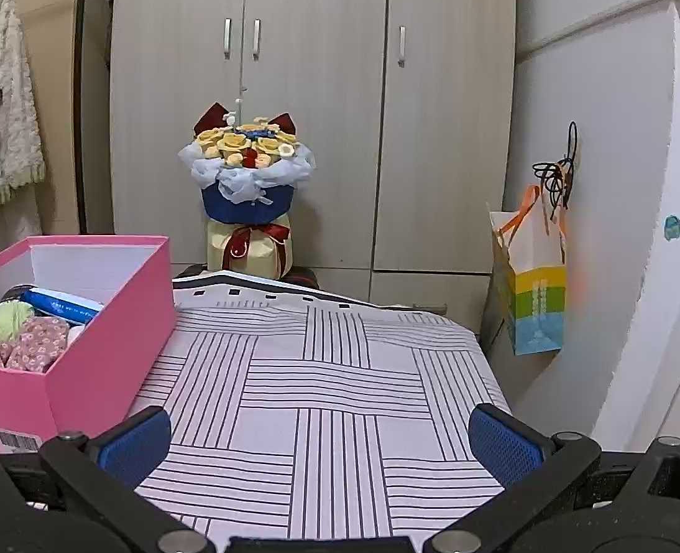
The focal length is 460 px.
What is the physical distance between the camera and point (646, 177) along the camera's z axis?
585mm

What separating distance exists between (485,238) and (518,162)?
23.1 cm

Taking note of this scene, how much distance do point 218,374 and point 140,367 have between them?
8.4 cm

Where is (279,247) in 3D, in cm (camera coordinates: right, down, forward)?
(-13.2, -6.4, 100.7)

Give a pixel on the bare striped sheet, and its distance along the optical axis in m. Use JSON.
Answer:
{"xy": [324, 372], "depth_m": 0.472}

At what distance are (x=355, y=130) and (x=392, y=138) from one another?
95 millimetres

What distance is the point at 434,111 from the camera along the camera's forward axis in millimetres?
1120

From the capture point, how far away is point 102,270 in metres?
0.51

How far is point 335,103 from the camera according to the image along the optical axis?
109.9cm

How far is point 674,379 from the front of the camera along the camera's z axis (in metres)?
0.62

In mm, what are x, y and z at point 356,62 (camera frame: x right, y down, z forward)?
(45, -532, 1067)

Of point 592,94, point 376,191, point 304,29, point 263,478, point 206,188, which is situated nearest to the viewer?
point 263,478

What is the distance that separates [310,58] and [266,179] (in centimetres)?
39.6

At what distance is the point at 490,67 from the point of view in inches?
42.73

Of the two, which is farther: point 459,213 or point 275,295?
point 459,213

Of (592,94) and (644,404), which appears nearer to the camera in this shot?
(644,404)

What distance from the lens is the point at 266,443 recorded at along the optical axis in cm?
36.8

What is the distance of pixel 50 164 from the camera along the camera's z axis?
1181 mm
